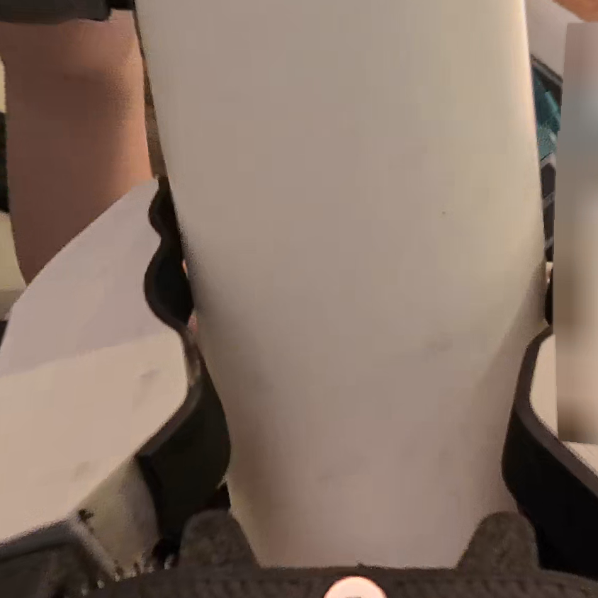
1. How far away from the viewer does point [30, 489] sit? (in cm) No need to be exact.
7 cm
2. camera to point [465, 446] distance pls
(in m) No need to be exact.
0.10 m
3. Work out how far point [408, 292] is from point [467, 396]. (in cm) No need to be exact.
2 cm
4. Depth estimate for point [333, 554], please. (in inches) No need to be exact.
5 in
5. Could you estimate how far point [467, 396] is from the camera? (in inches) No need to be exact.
4 in
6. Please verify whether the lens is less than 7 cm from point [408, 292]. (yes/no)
no
